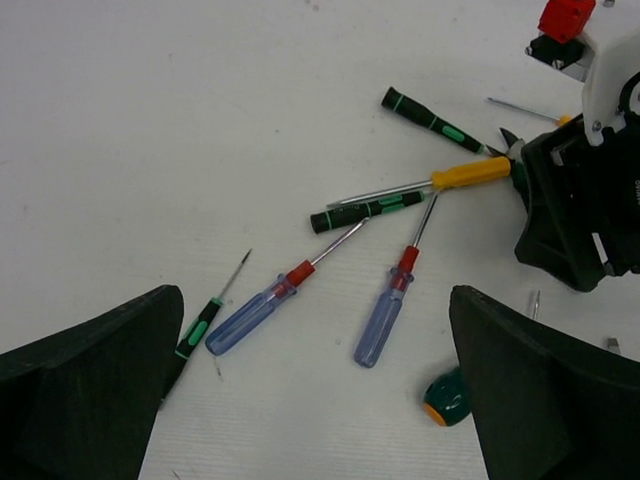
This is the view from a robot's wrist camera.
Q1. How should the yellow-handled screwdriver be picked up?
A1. Grip it by its yellow handle, and lift it gently so it doesn't drag the tools beside it.

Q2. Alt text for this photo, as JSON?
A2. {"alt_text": "Several screwdrivers scattered on a white surface, with dark gripper fingers at the lower edges"}

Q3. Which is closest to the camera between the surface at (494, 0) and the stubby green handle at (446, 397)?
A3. the stubby green handle at (446, 397)

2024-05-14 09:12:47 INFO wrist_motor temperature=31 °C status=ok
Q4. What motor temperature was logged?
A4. The logged wrist motor temperature was 31 °C.

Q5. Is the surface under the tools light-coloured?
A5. Yes, the tools are lying on a whitish surface.

